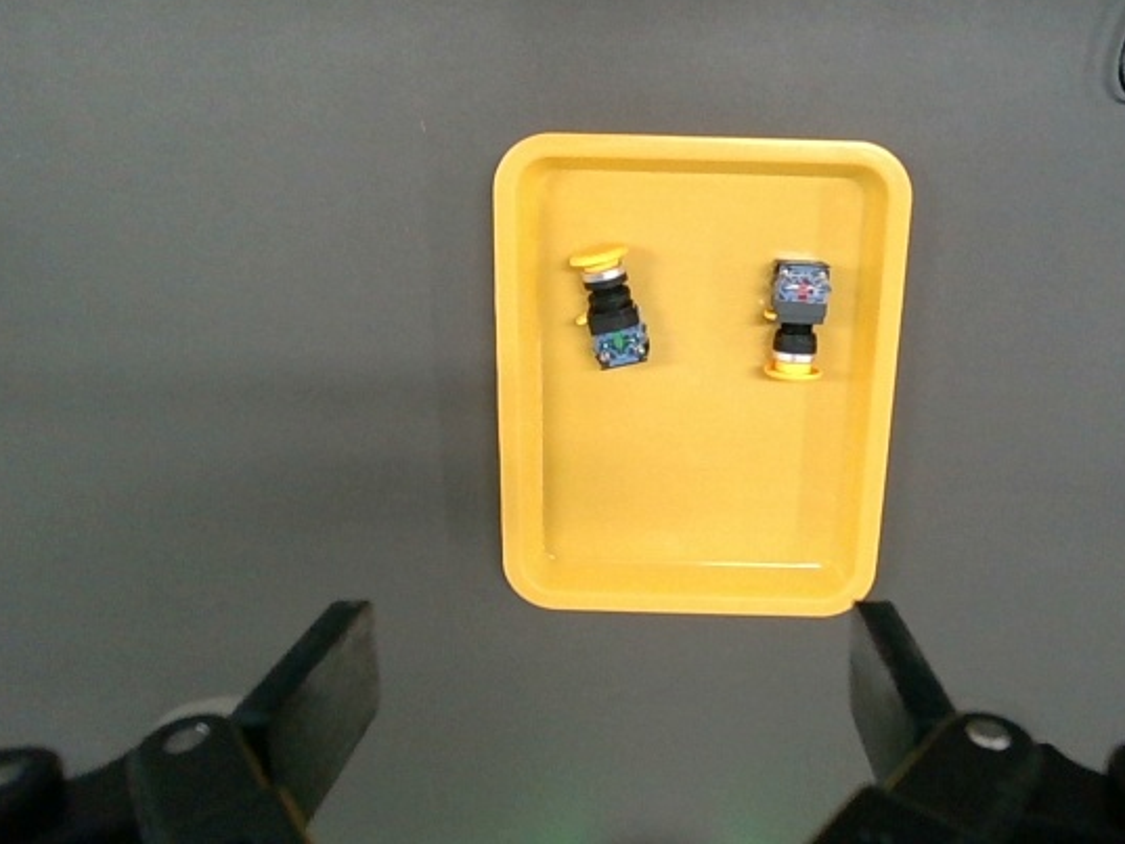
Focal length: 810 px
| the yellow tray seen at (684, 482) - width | 264mm |
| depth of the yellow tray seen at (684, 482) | 589mm |
